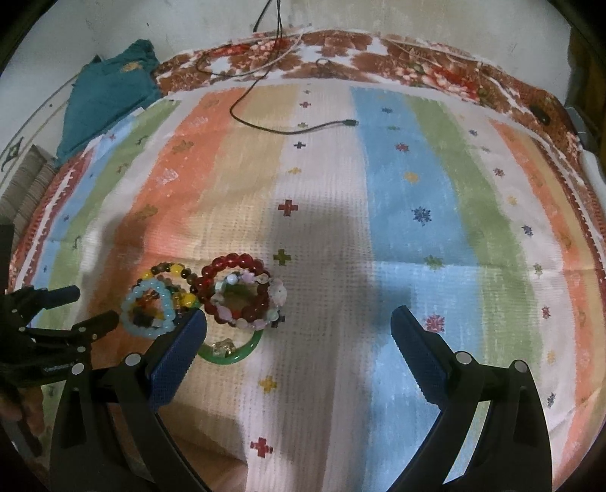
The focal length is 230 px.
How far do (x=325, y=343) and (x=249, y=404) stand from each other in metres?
0.08

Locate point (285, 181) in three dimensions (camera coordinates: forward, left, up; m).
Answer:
(0.258, 0.019, 0.076)

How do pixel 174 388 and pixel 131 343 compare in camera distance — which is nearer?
pixel 174 388

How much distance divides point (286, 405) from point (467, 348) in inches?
6.50

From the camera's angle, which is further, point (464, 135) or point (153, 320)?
point (464, 135)

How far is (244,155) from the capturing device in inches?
11.40

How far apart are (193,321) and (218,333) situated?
0.334 ft

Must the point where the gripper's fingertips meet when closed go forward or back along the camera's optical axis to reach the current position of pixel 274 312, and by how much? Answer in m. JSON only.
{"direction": "forward", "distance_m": 0.054}

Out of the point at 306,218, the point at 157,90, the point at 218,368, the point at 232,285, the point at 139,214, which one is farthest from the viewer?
the point at 157,90

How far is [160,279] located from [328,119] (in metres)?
0.32

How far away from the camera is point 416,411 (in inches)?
5.40

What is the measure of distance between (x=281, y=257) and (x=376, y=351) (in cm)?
11.5

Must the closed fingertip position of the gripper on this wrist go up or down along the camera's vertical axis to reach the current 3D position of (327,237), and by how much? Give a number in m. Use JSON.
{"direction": "up", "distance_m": 0.046}

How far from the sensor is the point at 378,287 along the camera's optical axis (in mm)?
188

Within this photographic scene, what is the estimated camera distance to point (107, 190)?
0.29 m

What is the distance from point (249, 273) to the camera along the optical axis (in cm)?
20.2

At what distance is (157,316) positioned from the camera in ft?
0.62

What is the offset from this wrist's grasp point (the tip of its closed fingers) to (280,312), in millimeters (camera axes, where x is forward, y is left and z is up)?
(60, 19, -18)

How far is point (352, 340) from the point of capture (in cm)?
17.2

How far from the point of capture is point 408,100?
0.36m

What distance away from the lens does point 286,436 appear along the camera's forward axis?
137mm

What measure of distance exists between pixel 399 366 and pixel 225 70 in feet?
2.35

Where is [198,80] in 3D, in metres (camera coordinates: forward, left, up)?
(0.482, 0.292, 0.471)

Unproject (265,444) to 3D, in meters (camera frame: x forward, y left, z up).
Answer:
(0.134, 0.029, -0.155)

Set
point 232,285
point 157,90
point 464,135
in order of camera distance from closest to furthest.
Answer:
point 232,285
point 464,135
point 157,90

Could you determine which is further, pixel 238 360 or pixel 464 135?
pixel 464 135

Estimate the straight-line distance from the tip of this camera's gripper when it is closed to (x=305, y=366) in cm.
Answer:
6.7
